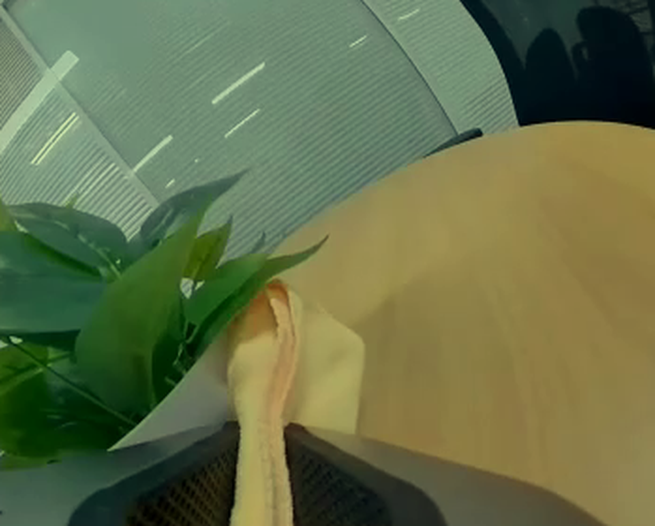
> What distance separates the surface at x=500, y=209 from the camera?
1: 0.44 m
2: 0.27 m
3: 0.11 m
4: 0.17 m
2
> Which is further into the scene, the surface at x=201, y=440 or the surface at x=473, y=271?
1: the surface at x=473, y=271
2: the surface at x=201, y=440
1
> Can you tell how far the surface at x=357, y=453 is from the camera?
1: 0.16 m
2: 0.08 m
2
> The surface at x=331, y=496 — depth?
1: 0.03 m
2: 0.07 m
2
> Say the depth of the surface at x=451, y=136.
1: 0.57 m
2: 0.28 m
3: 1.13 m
3
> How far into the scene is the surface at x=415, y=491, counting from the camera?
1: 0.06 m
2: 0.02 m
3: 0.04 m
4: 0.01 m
1
